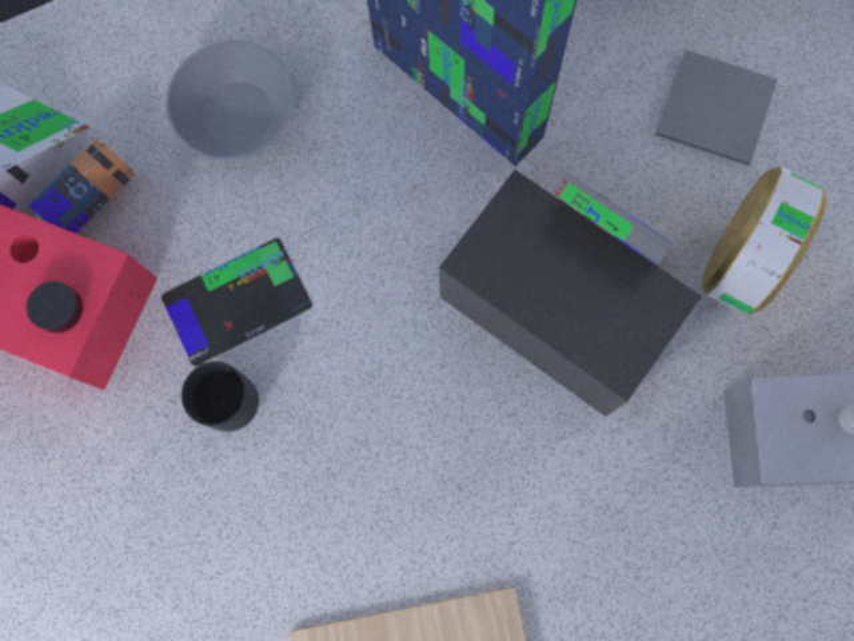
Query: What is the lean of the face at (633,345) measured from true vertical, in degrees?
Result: 90 degrees
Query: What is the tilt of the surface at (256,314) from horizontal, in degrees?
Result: 0 degrees
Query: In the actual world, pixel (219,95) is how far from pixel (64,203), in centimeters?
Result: 12.5 centimetres
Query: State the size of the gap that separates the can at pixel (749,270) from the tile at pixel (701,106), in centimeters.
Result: 3.3 centimetres
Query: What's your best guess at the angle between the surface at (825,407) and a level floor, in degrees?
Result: 0 degrees
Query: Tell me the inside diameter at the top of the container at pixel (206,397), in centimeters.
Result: 3.6 centimetres
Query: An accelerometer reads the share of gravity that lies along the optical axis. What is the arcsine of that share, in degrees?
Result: 77 degrees
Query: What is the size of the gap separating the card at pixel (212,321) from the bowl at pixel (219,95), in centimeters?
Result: 5.4 centimetres
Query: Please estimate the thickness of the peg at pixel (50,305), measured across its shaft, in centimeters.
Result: 2.9 centimetres
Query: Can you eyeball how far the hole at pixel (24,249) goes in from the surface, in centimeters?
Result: 1.9 centimetres
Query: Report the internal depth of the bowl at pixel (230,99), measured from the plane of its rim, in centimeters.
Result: 2.2 centimetres
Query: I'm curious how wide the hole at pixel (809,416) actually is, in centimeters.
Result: 0.7 centimetres
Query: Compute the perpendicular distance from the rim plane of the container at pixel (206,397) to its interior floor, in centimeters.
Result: 3.5 centimetres
